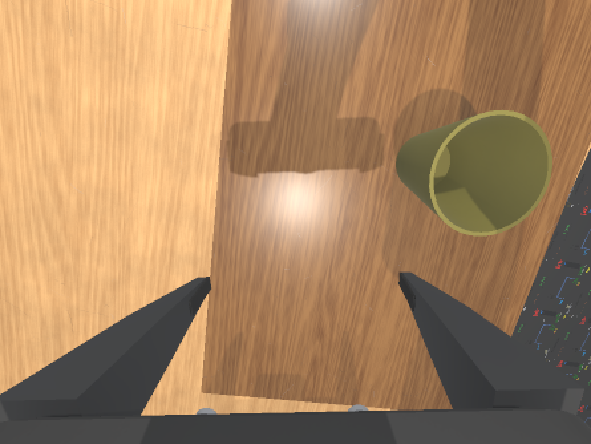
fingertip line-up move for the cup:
Right 15 cm, up 4 cm.
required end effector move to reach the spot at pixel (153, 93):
Left 15 cm, up 11 cm, forward 16 cm.
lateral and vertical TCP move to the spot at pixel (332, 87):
Right 2 cm, up 12 cm.
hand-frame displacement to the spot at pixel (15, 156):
Left 29 cm, up 5 cm, forward 15 cm.
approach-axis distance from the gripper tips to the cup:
13 cm.
